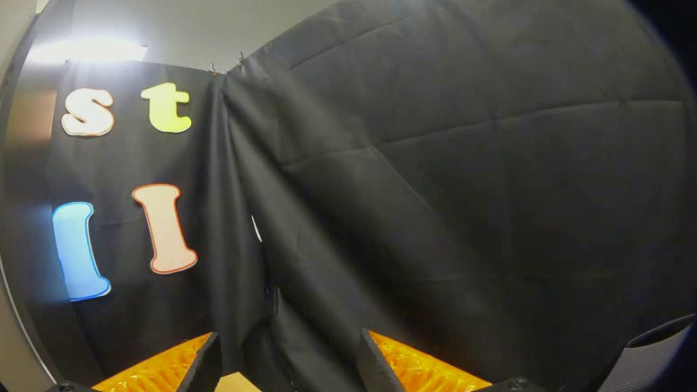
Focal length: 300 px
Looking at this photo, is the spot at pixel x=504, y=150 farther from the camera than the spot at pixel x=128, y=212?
No
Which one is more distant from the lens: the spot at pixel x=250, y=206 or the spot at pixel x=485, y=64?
spot at pixel x=250, y=206
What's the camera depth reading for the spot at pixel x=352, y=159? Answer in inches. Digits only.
29.0
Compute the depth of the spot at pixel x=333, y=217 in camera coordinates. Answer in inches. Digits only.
30.6
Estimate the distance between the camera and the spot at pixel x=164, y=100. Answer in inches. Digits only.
35.0
